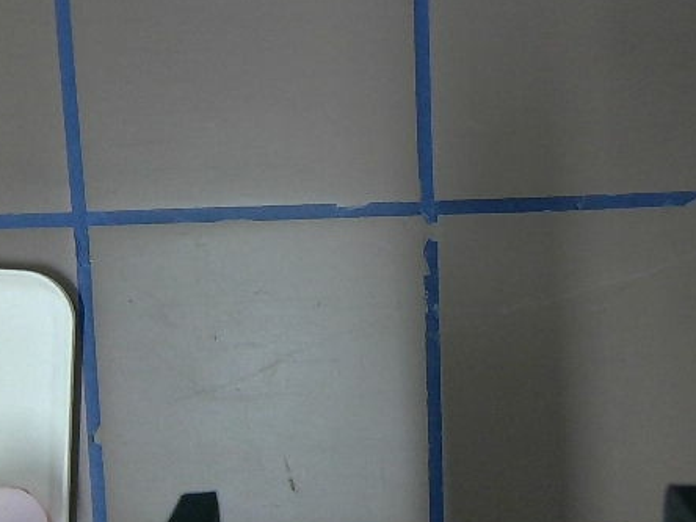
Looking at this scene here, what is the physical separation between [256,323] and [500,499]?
0.216 m

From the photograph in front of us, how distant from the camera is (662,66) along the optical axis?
0.479 m

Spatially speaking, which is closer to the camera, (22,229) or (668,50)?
(668,50)

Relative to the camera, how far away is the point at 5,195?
510 mm

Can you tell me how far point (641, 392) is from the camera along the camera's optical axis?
0.508 metres

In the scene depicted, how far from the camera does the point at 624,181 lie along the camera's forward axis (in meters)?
0.490

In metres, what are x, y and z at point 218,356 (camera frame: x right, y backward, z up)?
(-0.091, -0.518, -0.067)

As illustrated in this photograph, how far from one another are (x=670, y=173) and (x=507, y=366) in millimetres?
174

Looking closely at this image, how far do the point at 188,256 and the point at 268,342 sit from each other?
82 millimetres

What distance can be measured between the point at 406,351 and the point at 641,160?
20.9 centimetres

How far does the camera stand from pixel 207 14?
1.602 feet

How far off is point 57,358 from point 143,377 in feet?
0.198

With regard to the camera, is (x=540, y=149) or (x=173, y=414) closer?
(x=540, y=149)

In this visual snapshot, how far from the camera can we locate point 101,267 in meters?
0.514

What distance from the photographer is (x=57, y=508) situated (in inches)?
20.95

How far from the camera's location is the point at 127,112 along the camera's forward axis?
1.637 ft

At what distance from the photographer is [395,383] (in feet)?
1.689

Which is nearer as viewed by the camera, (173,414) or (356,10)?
(356,10)

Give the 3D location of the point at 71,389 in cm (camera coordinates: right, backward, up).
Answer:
(-19.4, -52.2, -9.0)

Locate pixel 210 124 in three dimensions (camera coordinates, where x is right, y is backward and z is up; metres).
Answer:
(-0.093, -0.497, 0.093)

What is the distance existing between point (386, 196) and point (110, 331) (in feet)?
0.705
